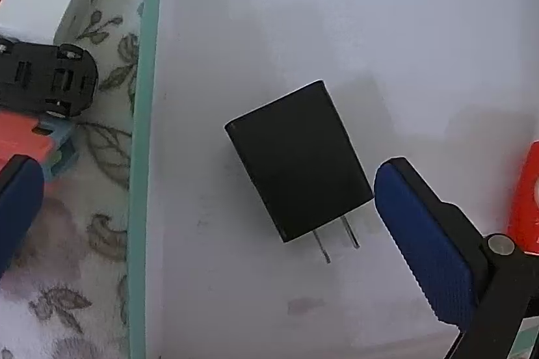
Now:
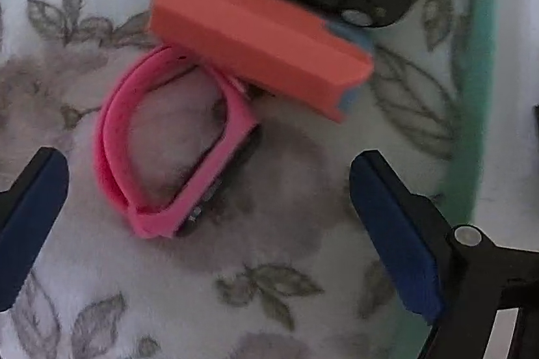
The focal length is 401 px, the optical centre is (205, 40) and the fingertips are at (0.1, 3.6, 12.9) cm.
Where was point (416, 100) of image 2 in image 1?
[127, 158]
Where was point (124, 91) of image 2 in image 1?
out of view
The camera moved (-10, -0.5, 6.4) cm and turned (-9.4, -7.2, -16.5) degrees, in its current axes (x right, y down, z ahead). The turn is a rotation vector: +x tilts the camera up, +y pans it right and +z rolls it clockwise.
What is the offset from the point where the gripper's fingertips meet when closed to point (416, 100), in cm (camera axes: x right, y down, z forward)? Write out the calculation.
Same point in image 1: (127, 158)
Lens distortion: too large to triangulate
Depth by eye ≈ 13.1 cm
Right of the camera ≈ 7.7 cm
Down from the camera ≈ 2.2 cm
From the fingertips = (right, down, depth) − fingertips = (7.7, 2.2, 13.1) − (0.1, 3.6, 12.9) = (7.6, -1.4, 0.2) cm
Would the fingertips close on that exact spot? no
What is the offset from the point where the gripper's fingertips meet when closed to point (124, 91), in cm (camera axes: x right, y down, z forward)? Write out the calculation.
Same point in image 1: out of view, so can't triangulate
Depth by eye ≈ 13.4 cm
Right of the camera = (x − centre x) × depth / focal length = (124 − 205) × 13.4 / 401 = -2.7 cm
Down from the camera = (y − centre y) × depth / focal length = (91 − 40) × 13.4 / 401 = 1.7 cm
From the fingertips = (right, down, depth) − fingertips = (-2.7, 1.7, 13.4) − (0.1, 3.6, 12.9) = (-2.8, -1.9, 0.5) cm
Would the fingertips close on that exact spot? maybe
